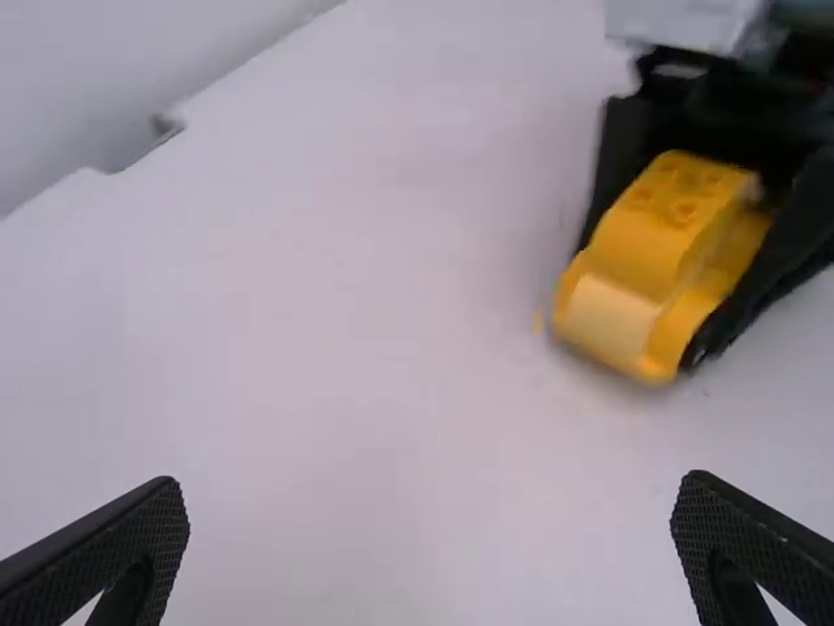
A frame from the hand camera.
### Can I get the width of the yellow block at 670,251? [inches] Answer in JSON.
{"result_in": 2.0}

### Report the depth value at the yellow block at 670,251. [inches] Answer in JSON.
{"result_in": 6.7}

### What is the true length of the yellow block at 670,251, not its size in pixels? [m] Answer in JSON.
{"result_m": 0.085}

